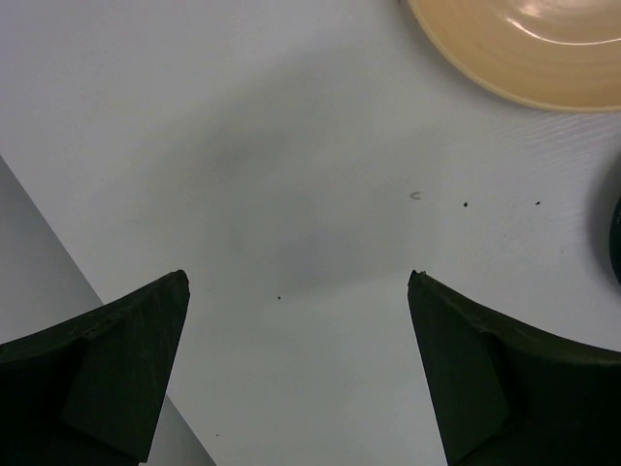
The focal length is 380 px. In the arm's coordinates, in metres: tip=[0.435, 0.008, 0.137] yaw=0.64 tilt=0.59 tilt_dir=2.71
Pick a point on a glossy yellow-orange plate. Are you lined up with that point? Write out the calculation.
Glossy yellow-orange plate: pixel (546, 53)
Spot straight below the gripper: (358, 199)
Error right in the image ~ 0.096 m
Error up in the image ~ 0.087 m
Image right, in the arm's axes = (cos(yaw), sin(yaw)) = (cos(0.64), sin(0.64)) = (0.802, 0.597)
Image up, in the arm's axes = (-sin(yaw), cos(yaw)) = (-0.597, 0.802)
Move = error right * image right + error up * image up = 0.096 * (0.802, 0.597) + 0.087 * (-0.597, 0.802) = (0.025, 0.127) m
Target = tip + move = (0.435, 0.008) + (0.025, 0.127) = (0.460, 0.135) m
Length of the move = sqrt(0.025**2 + 0.127**2) = 0.129 m
Lined up (within 0.02 m)? 0.129 >= 0.02, so no
